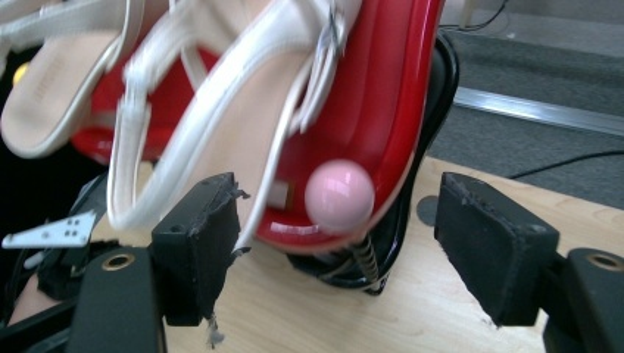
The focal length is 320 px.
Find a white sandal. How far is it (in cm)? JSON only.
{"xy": [306, 30], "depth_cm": 12.9}
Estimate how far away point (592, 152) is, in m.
1.058
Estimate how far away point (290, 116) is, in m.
0.138
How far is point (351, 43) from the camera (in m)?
0.177
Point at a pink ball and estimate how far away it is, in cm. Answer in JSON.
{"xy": [339, 189], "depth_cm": 14.1}
